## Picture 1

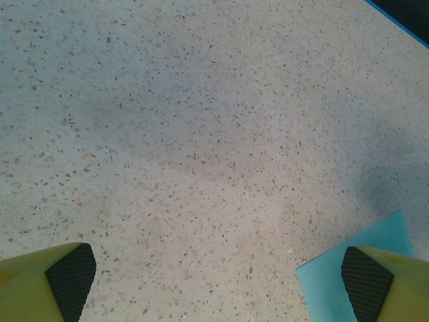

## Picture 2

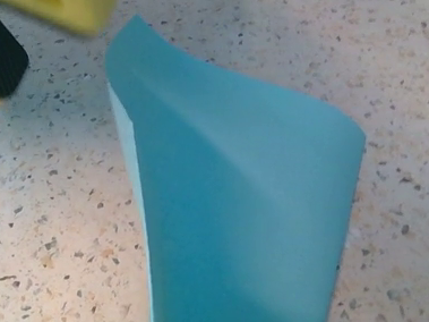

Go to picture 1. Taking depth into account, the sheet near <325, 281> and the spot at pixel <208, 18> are 29.4 cm apart.
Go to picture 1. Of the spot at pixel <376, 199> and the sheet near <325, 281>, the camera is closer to the sheet near <325, 281>.
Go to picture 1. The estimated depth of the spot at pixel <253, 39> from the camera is 28.2 cm.
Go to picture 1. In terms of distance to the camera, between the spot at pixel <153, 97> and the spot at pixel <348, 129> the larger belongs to the spot at pixel <348, 129>.
